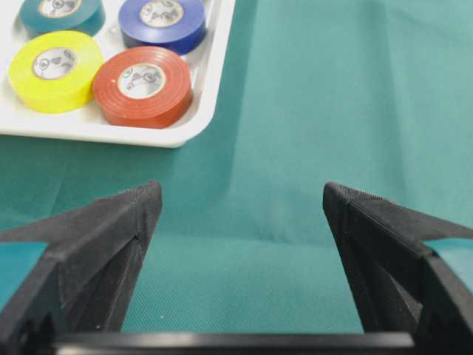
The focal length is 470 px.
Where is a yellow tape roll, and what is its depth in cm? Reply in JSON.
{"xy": [52, 73], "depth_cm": 37.1}
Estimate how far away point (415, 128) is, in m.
0.352
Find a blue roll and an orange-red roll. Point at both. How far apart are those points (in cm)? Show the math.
Blue roll: pixel (171, 25), depth ≈ 39.6 cm
Orange-red roll: pixel (142, 88), depth ≈ 36.0 cm
Offset across the image ≈ 6.2 cm
Depth offset = 39.6 − 36.0 = 3.6 cm
Total distance = √(offset across the image² + depth offset²) = √(6.2² + 3.6²) = 7.2 cm
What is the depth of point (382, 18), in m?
0.421
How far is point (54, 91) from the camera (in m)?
0.358
